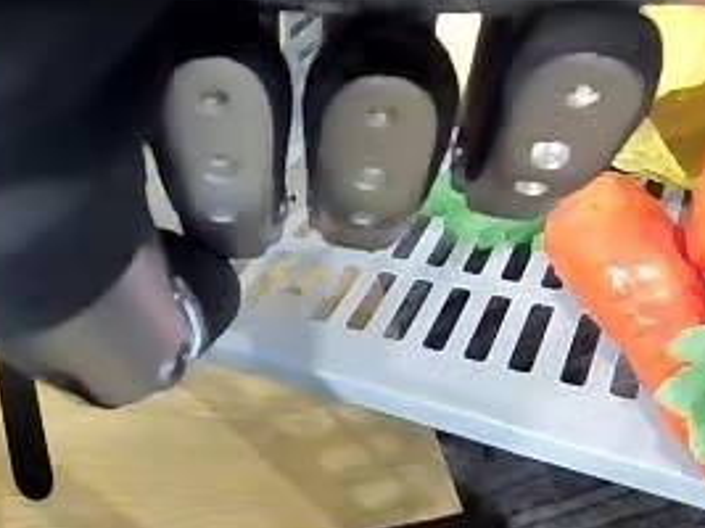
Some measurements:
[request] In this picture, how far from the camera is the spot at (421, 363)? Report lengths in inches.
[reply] 11.1 in
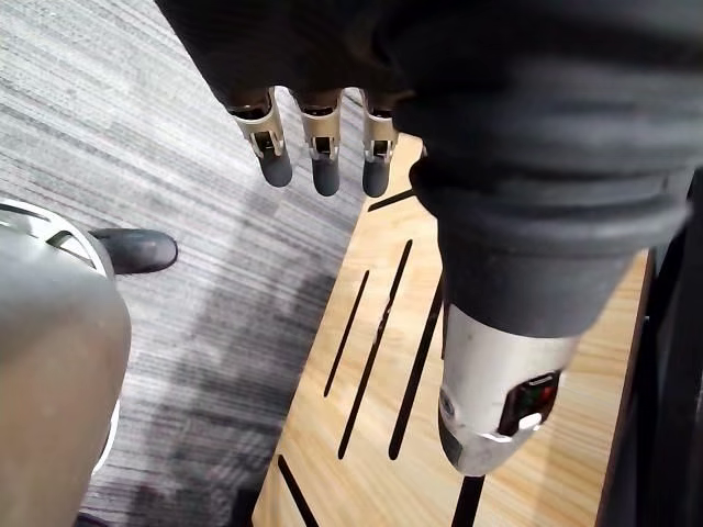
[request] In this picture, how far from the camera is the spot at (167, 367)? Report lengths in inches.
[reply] 23.5 in
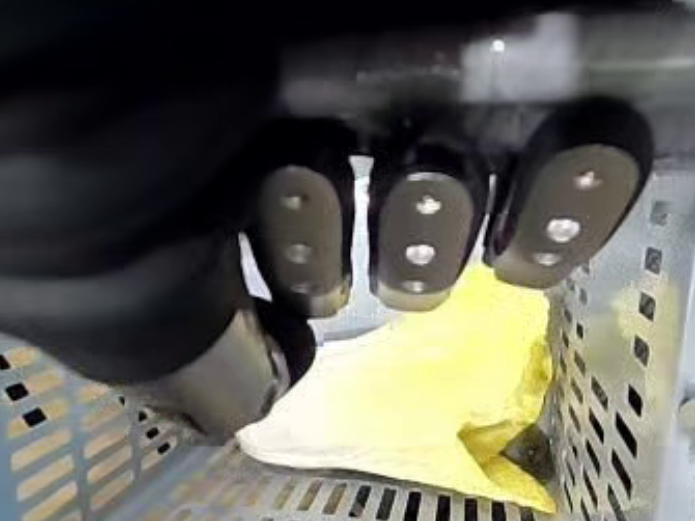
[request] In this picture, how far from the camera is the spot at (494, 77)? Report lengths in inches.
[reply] 2.9 in
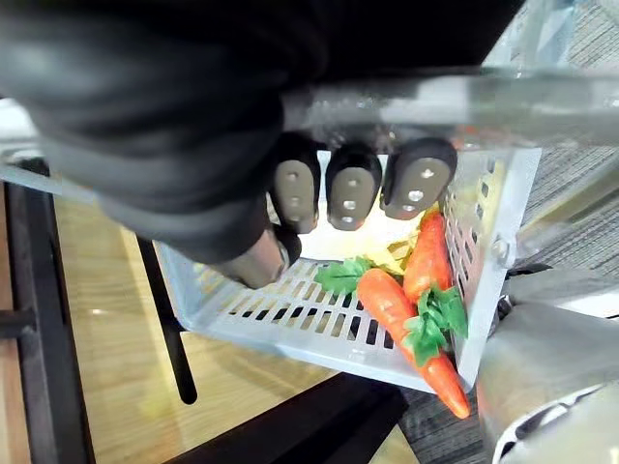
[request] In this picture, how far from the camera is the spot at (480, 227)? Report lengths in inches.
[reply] 6.6 in
